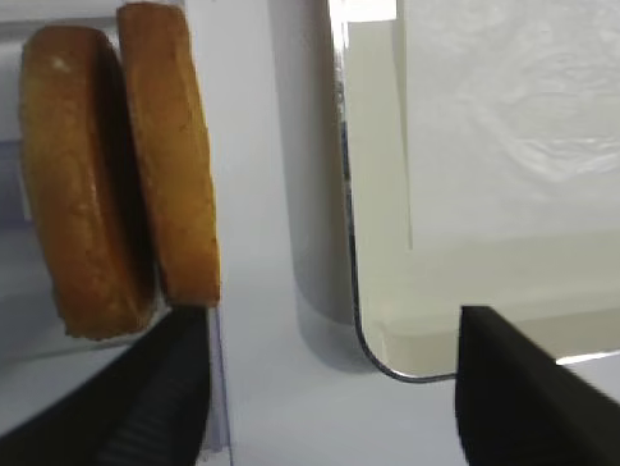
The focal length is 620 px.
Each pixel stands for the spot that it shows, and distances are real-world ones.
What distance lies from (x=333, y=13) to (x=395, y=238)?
99 mm

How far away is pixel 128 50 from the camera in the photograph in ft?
0.542

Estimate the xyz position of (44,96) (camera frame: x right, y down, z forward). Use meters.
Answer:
(-0.066, -0.034, 0.158)

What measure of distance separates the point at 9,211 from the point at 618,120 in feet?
0.871

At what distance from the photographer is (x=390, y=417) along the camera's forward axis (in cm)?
29.6

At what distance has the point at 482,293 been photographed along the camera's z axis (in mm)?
289

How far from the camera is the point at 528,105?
27.6 centimetres

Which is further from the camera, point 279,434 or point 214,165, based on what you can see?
point 279,434

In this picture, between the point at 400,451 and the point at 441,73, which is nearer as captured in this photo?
the point at 441,73

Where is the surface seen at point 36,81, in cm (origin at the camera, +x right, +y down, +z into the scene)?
(-6.9, -3.8, 15.9)

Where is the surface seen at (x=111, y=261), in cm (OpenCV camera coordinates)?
(-5.1, 0.7, 16.6)

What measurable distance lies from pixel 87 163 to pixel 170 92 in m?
0.027

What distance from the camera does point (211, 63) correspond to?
0.254 metres

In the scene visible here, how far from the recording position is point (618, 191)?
290 millimetres

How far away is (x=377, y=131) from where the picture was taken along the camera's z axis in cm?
26.7

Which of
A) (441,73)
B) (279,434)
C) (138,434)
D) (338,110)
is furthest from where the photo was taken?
(279,434)

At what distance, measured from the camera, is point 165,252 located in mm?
168

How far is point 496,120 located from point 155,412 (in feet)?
0.738

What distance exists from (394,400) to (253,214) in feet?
0.361

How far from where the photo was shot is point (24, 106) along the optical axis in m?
0.158

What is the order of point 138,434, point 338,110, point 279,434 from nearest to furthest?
point 138,434
point 338,110
point 279,434

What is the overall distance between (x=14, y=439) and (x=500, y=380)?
65 mm

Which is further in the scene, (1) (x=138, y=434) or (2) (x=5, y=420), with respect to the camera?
(2) (x=5, y=420)
